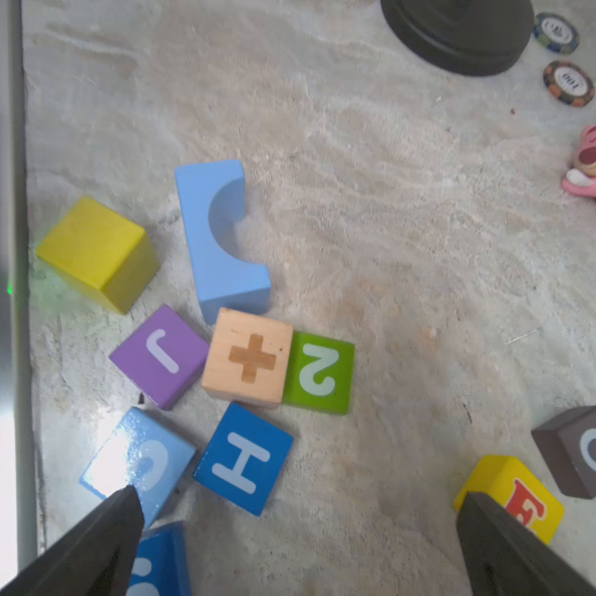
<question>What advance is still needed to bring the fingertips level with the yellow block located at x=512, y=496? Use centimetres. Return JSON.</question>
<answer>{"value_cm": 2.8}</answer>
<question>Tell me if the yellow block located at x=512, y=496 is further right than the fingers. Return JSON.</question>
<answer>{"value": true}</answer>
